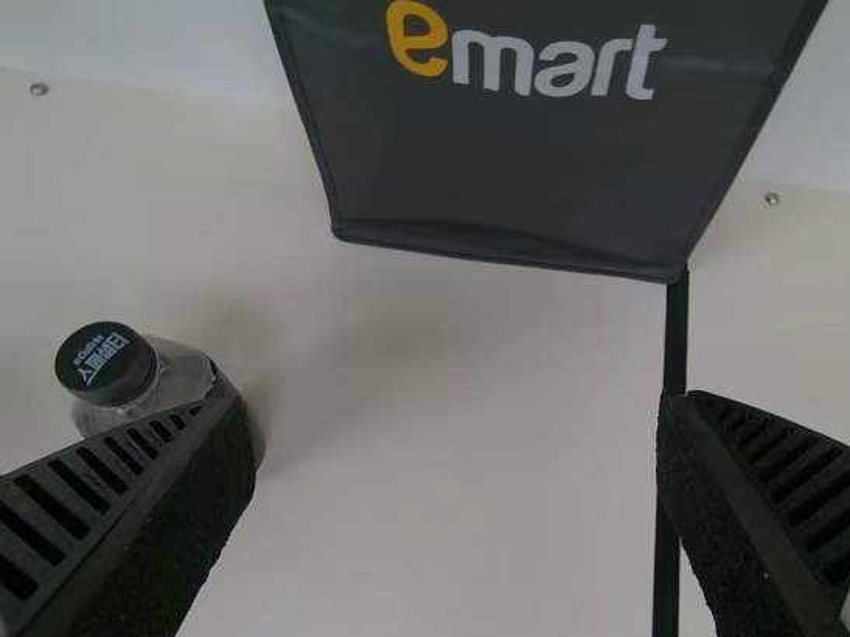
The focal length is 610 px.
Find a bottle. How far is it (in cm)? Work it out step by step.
Pixel: (126, 376)
Opposite edges: (67, 388), (186, 348)
Size in pixels = √((186 − 67)² + (388 − 348)²) = 126 px
True size ≈ 6.4 cm
Distance from the camera = focal length × true size / size in pixels = 610 × 6.4 / 126 = 31.0 cm
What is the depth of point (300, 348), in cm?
47.2
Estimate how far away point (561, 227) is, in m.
0.46
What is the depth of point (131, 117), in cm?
55.8
